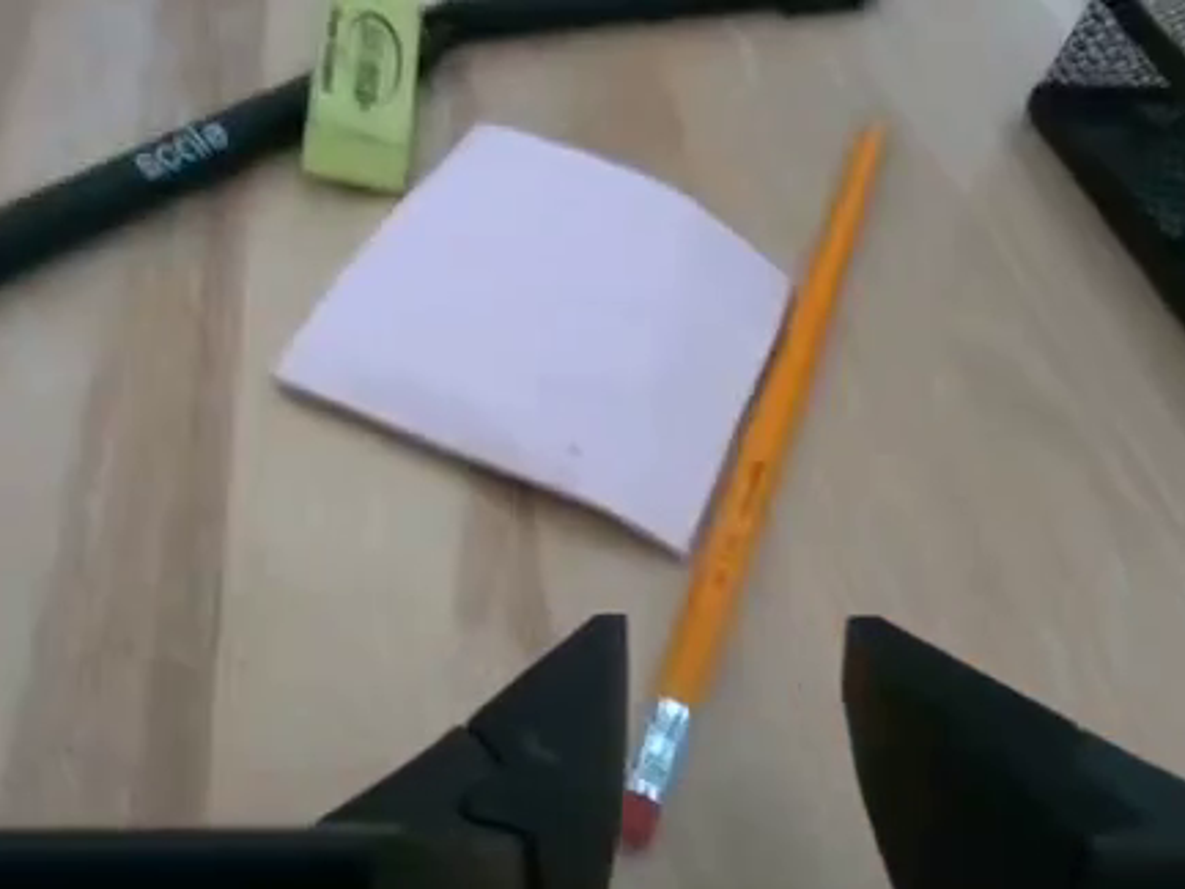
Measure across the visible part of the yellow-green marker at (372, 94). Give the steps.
Real size: about 2.0 cm
Edge pixels: (312, 89), (416, 99)
Size in the image = sqrt((416 - 312)^2 + (99 - 89)^2) = 104 px
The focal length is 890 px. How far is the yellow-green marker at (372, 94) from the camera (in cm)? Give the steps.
Depth = focal length * real size / size in the image = 890 * 2.0 / 104 = 17.1 cm
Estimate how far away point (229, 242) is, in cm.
16.4
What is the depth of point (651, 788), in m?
0.118
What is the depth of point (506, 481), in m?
0.147
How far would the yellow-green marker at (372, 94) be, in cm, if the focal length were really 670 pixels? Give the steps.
Depth = focal length * real size / size in the image = 670 * 2.0 / 104 = 12.9 cm
